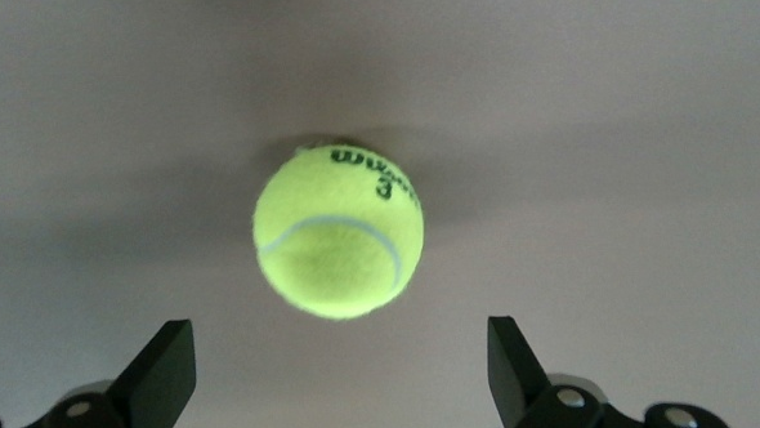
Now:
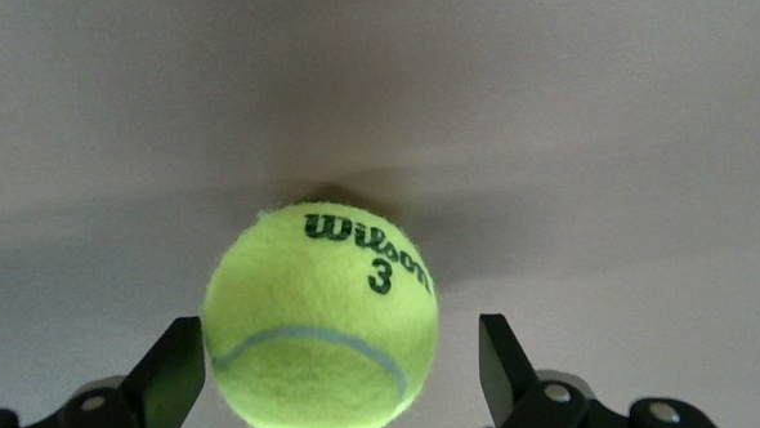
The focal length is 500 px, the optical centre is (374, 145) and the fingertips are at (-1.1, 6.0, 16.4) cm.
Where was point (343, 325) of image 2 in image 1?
[359, 215]
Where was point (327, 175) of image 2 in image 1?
[341, 131]
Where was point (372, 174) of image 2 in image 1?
[378, 129]
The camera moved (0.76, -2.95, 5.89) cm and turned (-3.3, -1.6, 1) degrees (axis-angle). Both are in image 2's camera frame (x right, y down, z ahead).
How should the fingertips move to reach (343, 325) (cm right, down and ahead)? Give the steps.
Match in image 1: (359, 215)
Lens distortion: small
With the camera's turn undone = (359, 215) rotated by (3.3, 1.6, -1) degrees = (374, 186)
Shift in y = 186 - 325 = -139 px
Pixels from centre = 186 - 145 = 41 px
Depth = (focal length * move down - pixels from centre * move ahead) / shift = (500 * (-2.95) - 41 * 5.89) / (-139) = (-1475 - 241.49) / (-139) = -1716.49 / (-139) = 12.3 cm
Right of the camera = (x - centre x) * depth / focal length = (343 - 374) * 12.3 / 500 = -0.8 cm
Down from the camera = (y - centre y) * depth / focal length = (325 - 145) * 12.3 / 500 = 4.4 cm
From the fingertips = (right, down, depth) - fingertips = (-0.8, 4.4, 12.3) - (-1.1, 6.0, 16.4) = (0.3, -1.6, -4.1) cm
Would closing now pinch that exact spot? no
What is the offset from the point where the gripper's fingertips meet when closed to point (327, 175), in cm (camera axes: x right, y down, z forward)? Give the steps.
Match in image 1: (341, 131)
Lens distortion: small
With the camera's turn undone = (341, 131) rotated by (3.3, 1.6, -1) degrees = (354, 103)
Shift in y = 103 - 175 = -72 px
Pixels from centre = 103 - 145 = -42 px
Depth = (focal length * move down - pixels from centre * move ahead) / shift = (500 * (-2.95) - (-42) * 5.89) / (-72) = (-1475 - (-247.38)) / (-72) = -1227.62 / (-72) = 17.1 cm
Right of the camera = (x - centre x) * depth / focal length = (327 - 374) * 17.1 / 500 = -1.6 cm
Down from the camera = (y - centre y) * depth / focal length = (175 - 145) * 17.1 / 500 = 1.0 cm
From the fingertips = (right, down, depth) - fingertips = (-1.6, 1.0, 17.1) - (-1.1, 6.0, 16.4) = (-0.5, -5.0, 0.7) cm
Would closing now pinch that exact spot? no
